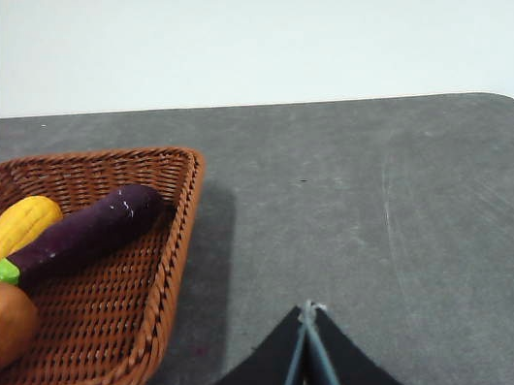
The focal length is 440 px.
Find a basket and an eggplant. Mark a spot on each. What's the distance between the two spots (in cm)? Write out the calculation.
Basket: at (106, 315), depth ≈ 31.0 cm
Eggplant: at (100, 228), depth ≈ 33.5 cm
Offset in the image plane ≈ 6.4 cm
Depth offset = 33.5 − 31.0 = 2.5 cm
Total distance = √(offset in the image plane² + depth offset²) = √(6.4² + 2.5²) = 6.9 cm
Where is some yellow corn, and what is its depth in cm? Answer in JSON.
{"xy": [26, 218], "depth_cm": 34.0}
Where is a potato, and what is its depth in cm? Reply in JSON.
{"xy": [16, 315], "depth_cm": 25.3}
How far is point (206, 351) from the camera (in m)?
0.30
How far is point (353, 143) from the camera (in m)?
0.59
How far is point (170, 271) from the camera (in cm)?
27.2
